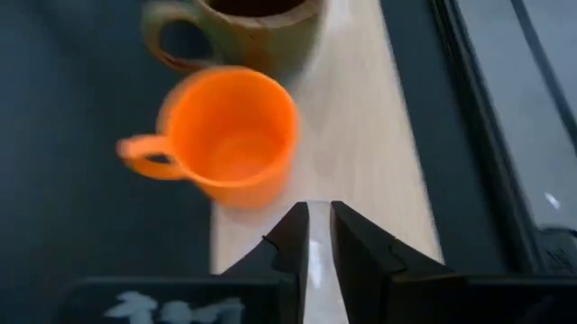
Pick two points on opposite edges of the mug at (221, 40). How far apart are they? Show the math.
Physical size ≈ 13.1 cm
Edge pixels: (145, 40), (315, 40)
Apparent size = 315 − 145 = 170 px
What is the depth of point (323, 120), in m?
0.301
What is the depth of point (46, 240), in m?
0.284
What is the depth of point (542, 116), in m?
1.253
